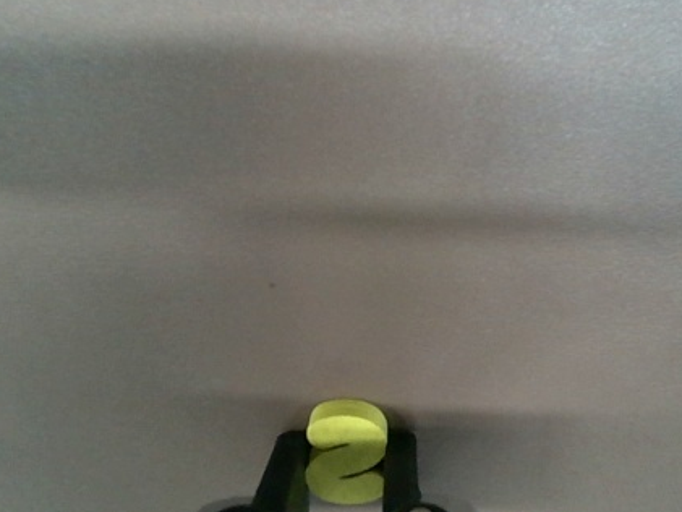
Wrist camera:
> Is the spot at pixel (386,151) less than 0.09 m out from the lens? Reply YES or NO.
NO
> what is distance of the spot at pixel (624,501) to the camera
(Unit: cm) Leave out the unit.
16.0
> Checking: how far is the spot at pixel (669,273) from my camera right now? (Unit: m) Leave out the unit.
0.139
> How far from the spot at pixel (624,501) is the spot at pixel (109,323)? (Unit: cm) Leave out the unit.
13.7
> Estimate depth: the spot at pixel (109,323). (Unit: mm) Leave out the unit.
152
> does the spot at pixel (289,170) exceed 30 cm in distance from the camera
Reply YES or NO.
NO
